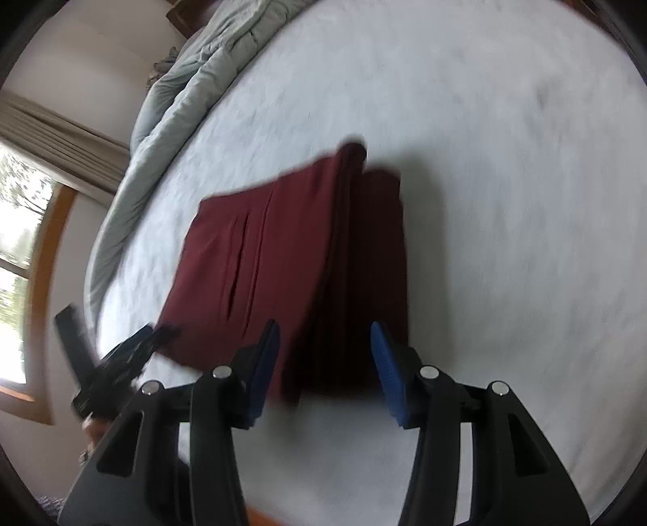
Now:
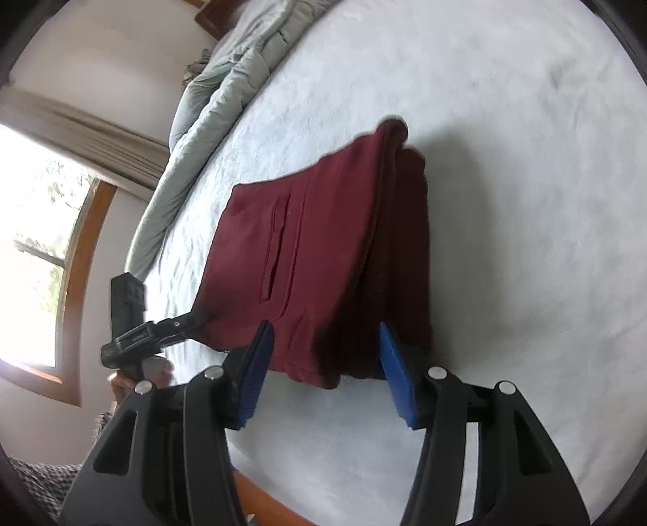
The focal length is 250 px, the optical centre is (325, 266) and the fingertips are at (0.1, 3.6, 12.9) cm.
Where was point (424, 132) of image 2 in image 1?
[404, 145]
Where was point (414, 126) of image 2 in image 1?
[393, 138]
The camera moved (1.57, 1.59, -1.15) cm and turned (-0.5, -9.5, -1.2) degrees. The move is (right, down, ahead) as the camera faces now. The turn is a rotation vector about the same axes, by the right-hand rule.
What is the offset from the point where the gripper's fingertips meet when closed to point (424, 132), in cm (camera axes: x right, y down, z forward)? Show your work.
Match in image 1: (404, 145)
Lens distortion: too large to triangulate
Estimated depth: about 20.5 cm
Right of the camera: about 9.7 cm
Down from the camera: about -13.1 cm
From the fingertips = (right, down, depth) - fingertips = (9.7, -13.1, 20.5) - (0.1, 3.6, 12.9) = (9.6, -16.7, 7.6) cm
Is that point where the fingertips would close? no
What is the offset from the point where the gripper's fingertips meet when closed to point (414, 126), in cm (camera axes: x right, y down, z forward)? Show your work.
Match in image 1: (393, 138)
Lens distortion: too large to triangulate
Estimated depth: about 21.7 cm
Right of the camera: about 9.3 cm
Down from the camera: about -14.6 cm
From the fingertips = (right, down, depth) - fingertips = (9.3, -14.6, 21.7) - (0.1, 3.6, 12.9) = (9.2, -18.2, 8.8) cm
Is that point where the fingertips would close? no
